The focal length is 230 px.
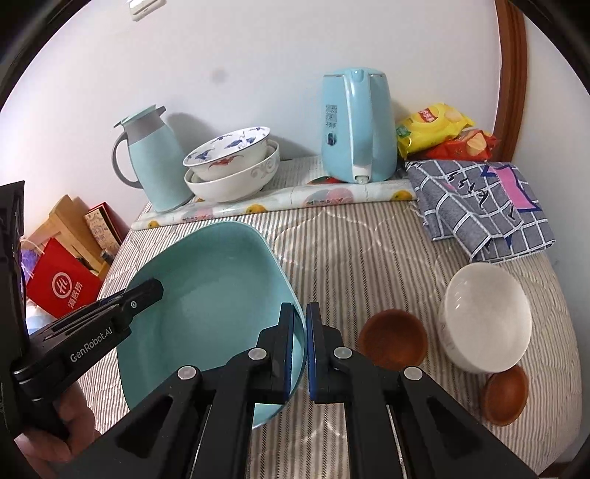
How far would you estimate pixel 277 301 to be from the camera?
0.140m

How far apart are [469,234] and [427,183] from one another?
3.98 inches

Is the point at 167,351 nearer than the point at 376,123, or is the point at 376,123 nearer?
the point at 167,351

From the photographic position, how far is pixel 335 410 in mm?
188

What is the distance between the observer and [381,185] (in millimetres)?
343

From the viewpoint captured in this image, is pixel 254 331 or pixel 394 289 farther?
pixel 394 289

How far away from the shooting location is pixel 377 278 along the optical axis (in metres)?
0.277

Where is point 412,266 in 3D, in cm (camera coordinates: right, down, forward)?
(15.1, 2.0, 27.8)

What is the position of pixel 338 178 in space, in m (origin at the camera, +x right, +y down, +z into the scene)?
(0.071, -0.133, 0.399)

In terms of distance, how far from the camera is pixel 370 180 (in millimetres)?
369

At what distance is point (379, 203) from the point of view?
1.183ft

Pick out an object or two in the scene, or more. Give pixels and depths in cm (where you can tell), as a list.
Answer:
- large blue plate (214,294): 15.3 cm
- folded checked cloth (479,206): 26.8 cm
- red bag (62,287)
- blue kettle (353,125): 26.2 cm
- white bowl (483,316): 20.9 cm

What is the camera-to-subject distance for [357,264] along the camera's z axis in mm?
297

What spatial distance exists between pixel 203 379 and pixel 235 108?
51.6cm

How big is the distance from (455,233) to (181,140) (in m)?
0.602

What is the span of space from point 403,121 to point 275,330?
1.602ft

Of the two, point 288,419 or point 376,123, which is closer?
point 288,419

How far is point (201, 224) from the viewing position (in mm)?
407
